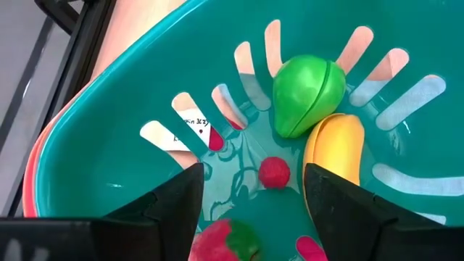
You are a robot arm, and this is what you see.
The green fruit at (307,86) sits 157 millimetres from the camera.
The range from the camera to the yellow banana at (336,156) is 148 millimetres.
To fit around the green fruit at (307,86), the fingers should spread 49 millimetres.
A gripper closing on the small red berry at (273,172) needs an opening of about 23 millimetres.
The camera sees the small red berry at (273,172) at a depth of 174 millimetres.
